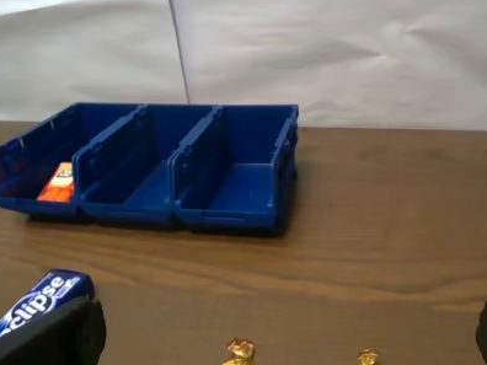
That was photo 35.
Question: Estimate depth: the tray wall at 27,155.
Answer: 18.6 inches

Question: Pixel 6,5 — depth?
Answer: 25.3 inches

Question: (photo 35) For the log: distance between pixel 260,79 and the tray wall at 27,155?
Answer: 12.1 inches

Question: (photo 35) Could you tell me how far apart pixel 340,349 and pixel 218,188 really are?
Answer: 9.6 inches

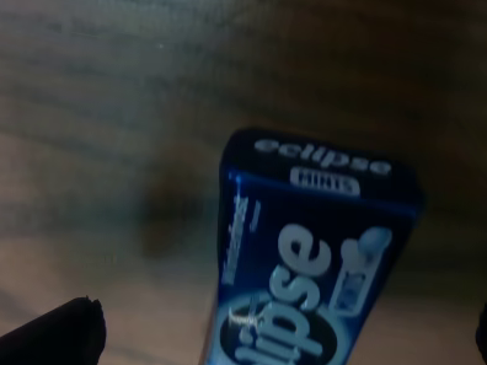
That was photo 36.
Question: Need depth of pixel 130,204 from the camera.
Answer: 4.3 inches

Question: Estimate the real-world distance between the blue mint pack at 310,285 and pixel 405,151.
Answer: 1.5 inches

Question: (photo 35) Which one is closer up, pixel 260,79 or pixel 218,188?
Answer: pixel 218,188

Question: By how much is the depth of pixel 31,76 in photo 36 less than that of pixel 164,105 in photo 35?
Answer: 16.6 inches

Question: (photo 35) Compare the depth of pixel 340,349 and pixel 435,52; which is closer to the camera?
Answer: pixel 340,349

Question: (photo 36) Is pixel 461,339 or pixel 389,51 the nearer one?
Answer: pixel 389,51

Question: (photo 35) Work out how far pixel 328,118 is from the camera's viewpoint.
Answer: 23.1 inches

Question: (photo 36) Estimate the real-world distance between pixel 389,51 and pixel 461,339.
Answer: 3.5 inches

